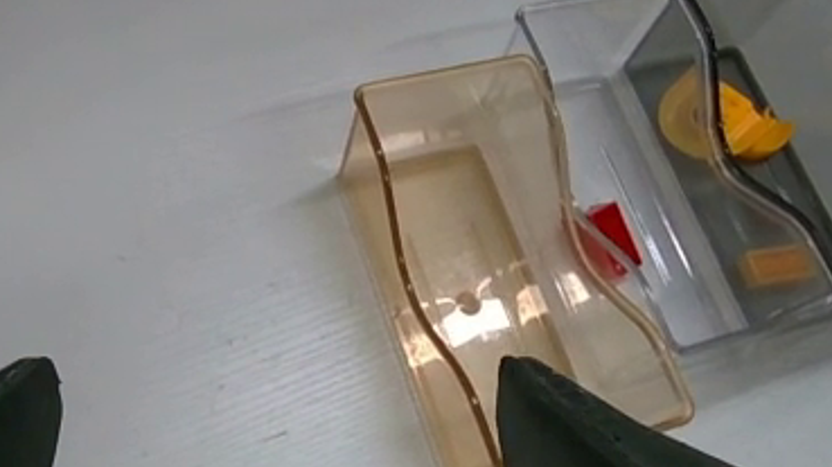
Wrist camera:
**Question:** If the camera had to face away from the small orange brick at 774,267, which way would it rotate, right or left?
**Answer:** left

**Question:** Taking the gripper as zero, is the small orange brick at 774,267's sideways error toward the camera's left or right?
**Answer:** right

